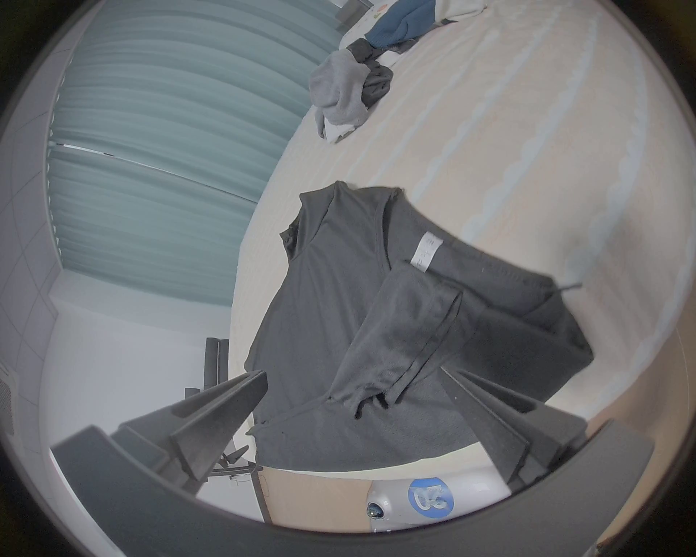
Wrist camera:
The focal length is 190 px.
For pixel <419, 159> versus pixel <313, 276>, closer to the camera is pixel <419, 159>.
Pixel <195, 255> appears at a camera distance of 1671 mm.
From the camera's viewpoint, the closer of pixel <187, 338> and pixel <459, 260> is pixel <459, 260>.
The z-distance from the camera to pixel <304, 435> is 229 mm.
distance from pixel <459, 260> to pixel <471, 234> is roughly 23 mm
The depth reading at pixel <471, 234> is 129 mm.
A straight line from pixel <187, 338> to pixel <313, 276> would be 2531 mm long.
